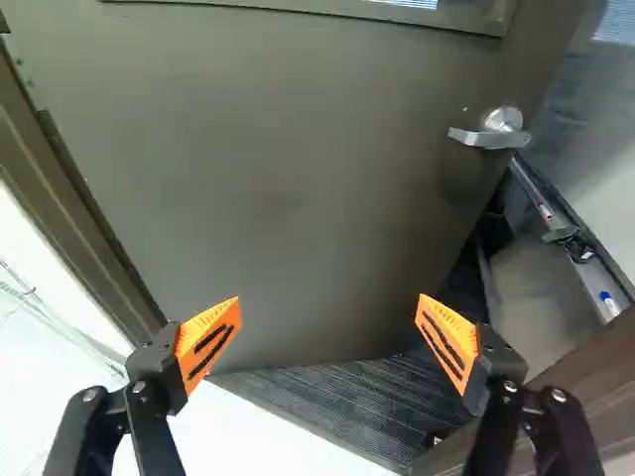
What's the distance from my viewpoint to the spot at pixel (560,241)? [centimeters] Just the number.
72.8
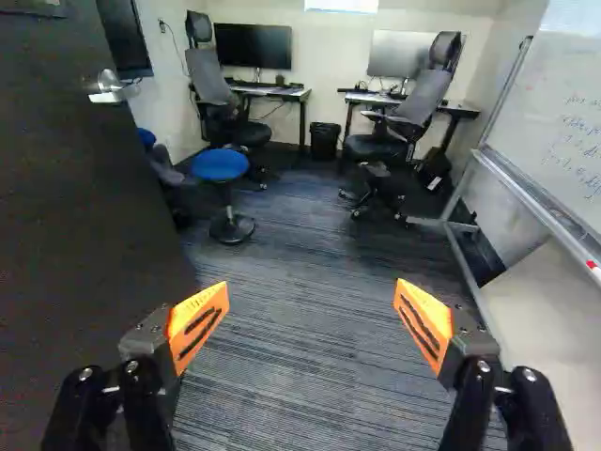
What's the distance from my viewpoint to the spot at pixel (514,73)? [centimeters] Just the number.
113.1
